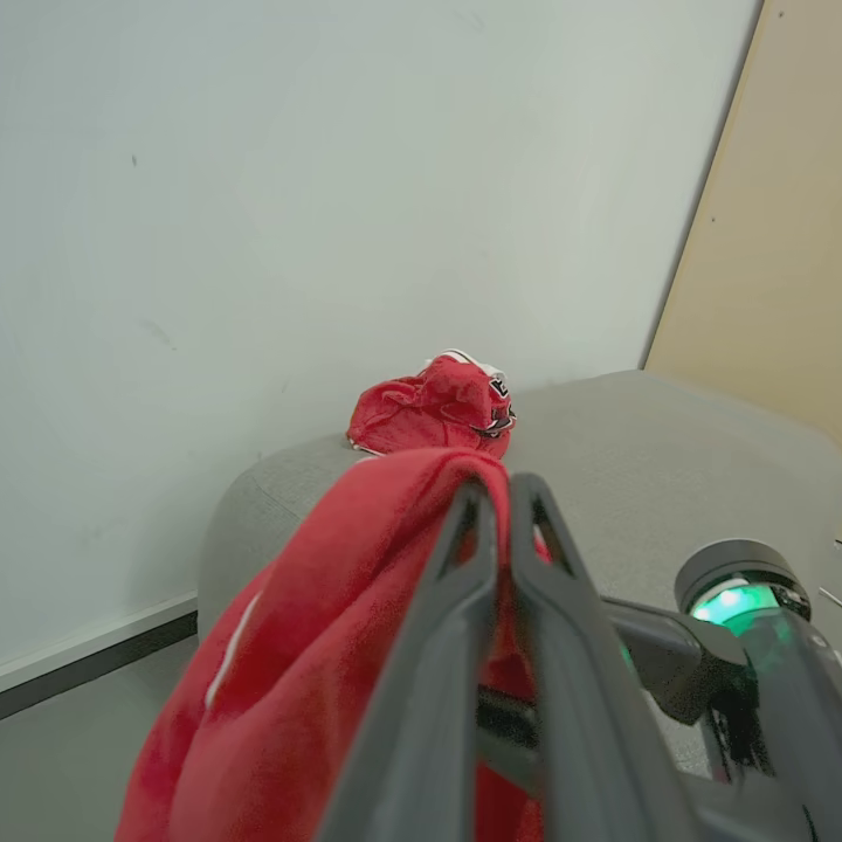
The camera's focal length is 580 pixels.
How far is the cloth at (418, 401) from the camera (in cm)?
62.2
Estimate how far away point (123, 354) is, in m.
0.568
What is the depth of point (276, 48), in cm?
57.4
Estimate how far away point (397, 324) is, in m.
0.866
